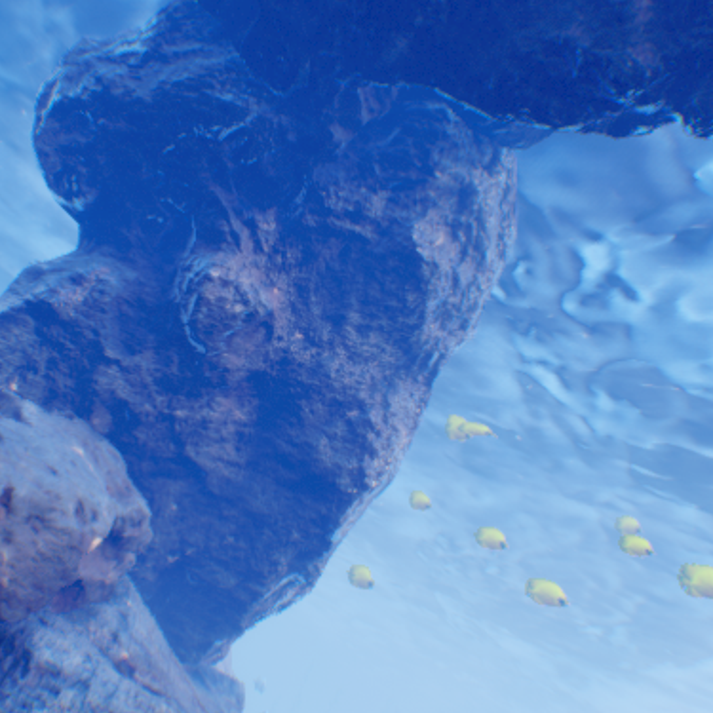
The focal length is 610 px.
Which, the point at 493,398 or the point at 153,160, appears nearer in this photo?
the point at 153,160

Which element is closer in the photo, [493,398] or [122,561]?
[122,561]

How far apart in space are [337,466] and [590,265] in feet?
21.3

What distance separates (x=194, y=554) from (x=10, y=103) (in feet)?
42.2

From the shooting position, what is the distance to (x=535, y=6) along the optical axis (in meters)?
5.93

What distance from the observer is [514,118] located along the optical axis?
6448 millimetres

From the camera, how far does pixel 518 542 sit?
25278mm

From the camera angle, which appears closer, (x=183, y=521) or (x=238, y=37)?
(x=238, y=37)

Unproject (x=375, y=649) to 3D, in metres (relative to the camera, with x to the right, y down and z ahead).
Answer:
(1.82, 34.51, 72.91)

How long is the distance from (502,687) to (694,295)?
53.2m

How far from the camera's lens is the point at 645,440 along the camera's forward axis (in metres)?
16.0

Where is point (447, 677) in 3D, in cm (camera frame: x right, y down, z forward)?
(913, 3359, 6557)

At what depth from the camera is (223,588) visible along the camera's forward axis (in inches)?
367

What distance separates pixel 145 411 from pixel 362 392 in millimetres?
3129

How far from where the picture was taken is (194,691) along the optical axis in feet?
26.0

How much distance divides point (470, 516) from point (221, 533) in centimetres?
1764

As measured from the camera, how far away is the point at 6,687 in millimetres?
4667

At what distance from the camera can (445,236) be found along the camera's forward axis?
908 centimetres

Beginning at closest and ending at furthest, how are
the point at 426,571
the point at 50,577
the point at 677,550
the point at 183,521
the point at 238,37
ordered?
the point at 50,577 → the point at 238,37 → the point at 183,521 → the point at 677,550 → the point at 426,571

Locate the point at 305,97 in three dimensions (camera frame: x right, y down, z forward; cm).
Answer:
(-69, -329, 767)

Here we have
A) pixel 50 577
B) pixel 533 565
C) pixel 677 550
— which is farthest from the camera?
pixel 533 565

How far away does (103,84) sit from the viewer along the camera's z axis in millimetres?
7472

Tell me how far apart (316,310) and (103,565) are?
175 inches
